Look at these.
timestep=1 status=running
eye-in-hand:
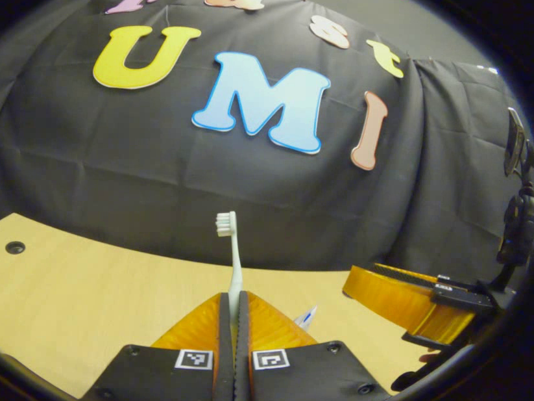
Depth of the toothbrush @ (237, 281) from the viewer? ~14.9 cm
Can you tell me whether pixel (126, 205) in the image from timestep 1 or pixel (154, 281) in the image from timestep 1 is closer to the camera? pixel (154, 281) in the image from timestep 1
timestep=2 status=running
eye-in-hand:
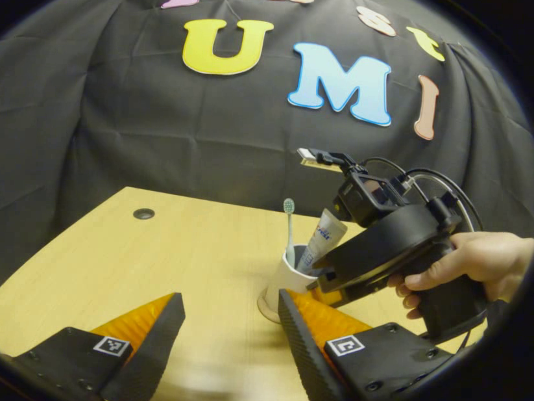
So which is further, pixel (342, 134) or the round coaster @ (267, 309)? pixel (342, 134)
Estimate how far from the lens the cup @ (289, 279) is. ~27.3 cm
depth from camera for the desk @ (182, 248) ~40.8 cm
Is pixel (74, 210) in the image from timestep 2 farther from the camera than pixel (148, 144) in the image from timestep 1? yes
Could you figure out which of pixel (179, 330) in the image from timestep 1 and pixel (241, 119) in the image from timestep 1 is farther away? pixel (241, 119) in the image from timestep 1
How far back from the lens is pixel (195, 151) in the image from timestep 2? ~71.0 cm
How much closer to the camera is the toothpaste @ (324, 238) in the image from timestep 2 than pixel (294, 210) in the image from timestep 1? 43.5 cm
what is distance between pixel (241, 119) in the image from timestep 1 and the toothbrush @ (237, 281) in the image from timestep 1 ~56.2 cm
